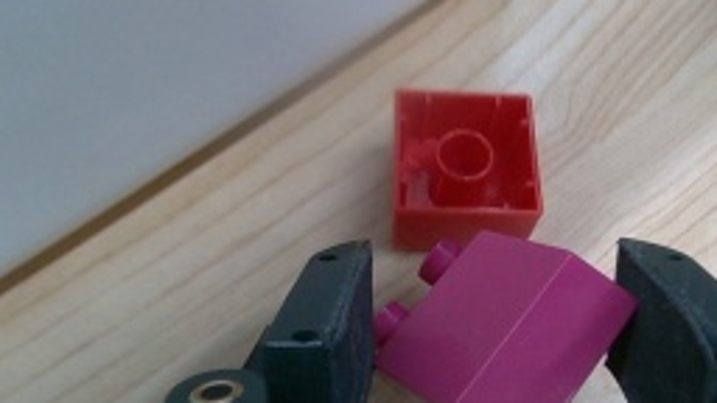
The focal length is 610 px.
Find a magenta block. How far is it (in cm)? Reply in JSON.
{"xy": [505, 340], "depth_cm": 8.9}
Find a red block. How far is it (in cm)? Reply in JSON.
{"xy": [466, 169], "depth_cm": 13.4}
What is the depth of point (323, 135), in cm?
15.7
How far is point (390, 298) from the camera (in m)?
0.142
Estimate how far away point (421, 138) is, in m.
0.144
